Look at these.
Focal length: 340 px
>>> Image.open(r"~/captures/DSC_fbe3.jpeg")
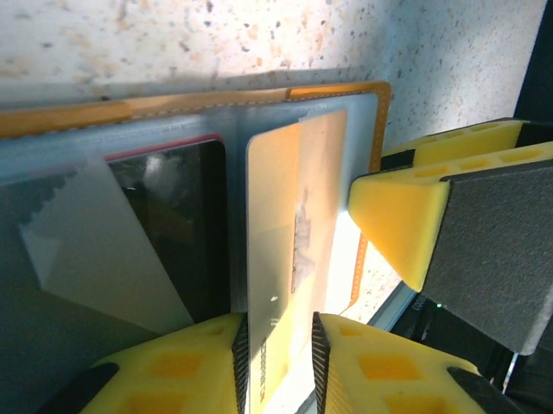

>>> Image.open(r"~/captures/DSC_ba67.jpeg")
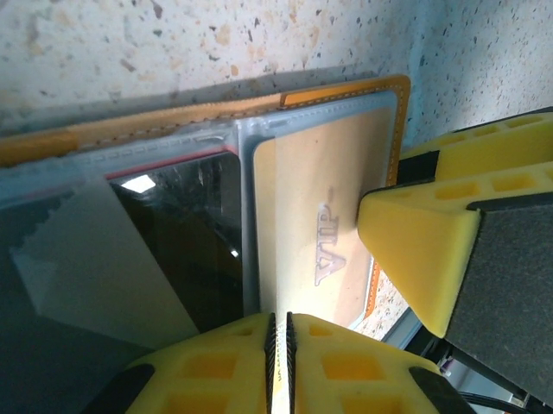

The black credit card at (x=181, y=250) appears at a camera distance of 0.07 m.
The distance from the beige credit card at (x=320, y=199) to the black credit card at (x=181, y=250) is 0.04 m.
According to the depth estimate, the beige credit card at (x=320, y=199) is 0.10 m from the camera.
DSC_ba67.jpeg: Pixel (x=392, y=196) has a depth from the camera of 0.10 m.
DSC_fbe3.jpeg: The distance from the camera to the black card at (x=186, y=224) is 0.08 m.
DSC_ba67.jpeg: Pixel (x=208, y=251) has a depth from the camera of 0.07 m.
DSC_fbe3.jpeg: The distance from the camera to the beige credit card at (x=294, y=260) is 0.11 m.
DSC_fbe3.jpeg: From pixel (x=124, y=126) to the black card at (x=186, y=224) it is 0.03 m.
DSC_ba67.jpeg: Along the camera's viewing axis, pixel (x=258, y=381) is 0.06 m out.
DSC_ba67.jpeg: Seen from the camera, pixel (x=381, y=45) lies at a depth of 0.10 m.
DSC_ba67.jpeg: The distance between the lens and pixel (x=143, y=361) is 0.06 m.
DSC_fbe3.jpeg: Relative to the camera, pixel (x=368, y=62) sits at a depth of 0.13 m.
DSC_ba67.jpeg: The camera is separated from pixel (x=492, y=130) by 0.12 m.
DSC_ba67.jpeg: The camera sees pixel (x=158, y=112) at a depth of 0.06 m.
